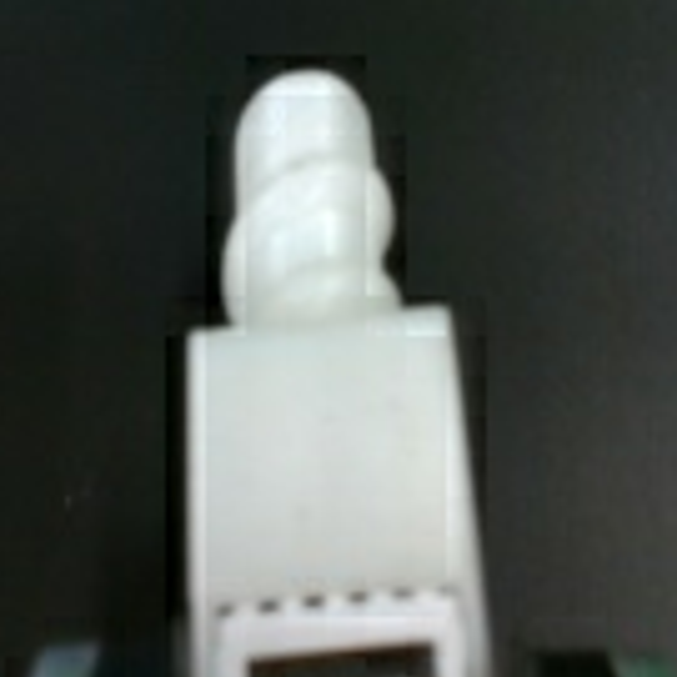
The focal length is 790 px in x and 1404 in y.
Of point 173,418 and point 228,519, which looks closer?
point 228,519

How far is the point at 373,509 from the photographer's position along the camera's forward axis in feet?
0.280

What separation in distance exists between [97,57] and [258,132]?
4.3cm

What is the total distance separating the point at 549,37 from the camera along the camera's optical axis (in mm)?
142

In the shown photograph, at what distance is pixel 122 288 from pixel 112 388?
0.010m

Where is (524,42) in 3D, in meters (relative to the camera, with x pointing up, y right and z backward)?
(0.029, 0.033, -0.141)

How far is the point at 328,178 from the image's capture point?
10.3 cm

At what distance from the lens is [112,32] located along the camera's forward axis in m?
0.139

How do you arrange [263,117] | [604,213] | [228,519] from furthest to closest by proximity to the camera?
[604,213] > [263,117] > [228,519]

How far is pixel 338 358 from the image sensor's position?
3.54 inches

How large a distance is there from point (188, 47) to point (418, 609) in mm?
80

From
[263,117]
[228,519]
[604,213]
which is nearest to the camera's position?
[228,519]

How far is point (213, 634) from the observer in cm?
8.1

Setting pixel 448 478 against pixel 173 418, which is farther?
pixel 173 418

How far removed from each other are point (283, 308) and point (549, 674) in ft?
0.127

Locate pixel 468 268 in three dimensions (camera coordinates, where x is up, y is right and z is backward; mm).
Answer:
(6, 21, -128)

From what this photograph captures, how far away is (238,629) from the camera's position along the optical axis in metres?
0.081

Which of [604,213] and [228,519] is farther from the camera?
[604,213]

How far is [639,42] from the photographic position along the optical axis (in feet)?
0.466

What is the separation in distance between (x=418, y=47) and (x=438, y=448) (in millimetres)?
64

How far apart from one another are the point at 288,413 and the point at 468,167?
0.057 meters

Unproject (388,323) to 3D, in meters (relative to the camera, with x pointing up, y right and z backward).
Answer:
(0.001, 0.006, -0.092)

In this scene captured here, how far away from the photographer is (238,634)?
8.0 cm
